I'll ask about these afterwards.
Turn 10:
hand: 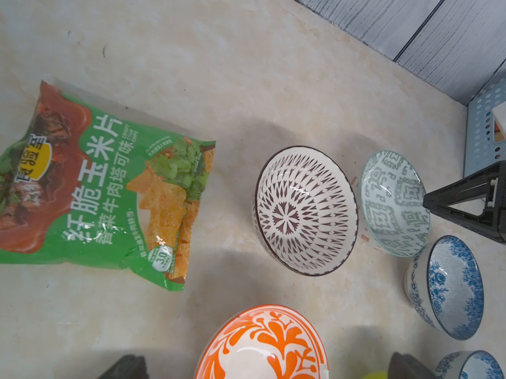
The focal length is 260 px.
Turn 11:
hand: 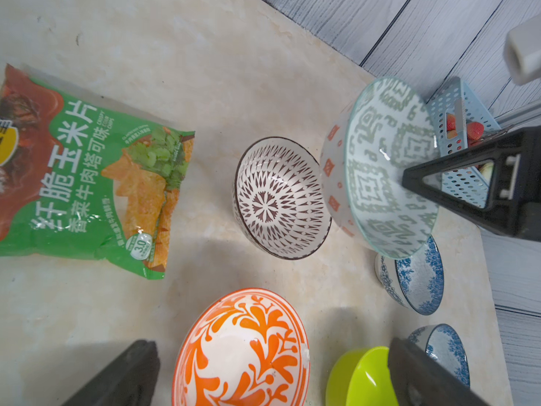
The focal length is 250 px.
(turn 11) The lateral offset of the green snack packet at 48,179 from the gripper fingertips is 13.9 cm left.
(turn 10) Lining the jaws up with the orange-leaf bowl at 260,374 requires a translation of 0.3 cm right and 13.9 cm down.
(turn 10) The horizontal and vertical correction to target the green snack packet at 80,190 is 12.0 cm left and 2.0 cm up.
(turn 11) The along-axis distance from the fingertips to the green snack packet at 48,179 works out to 8.7 cm.
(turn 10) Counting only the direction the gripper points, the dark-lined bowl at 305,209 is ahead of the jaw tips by 17.6 cm.
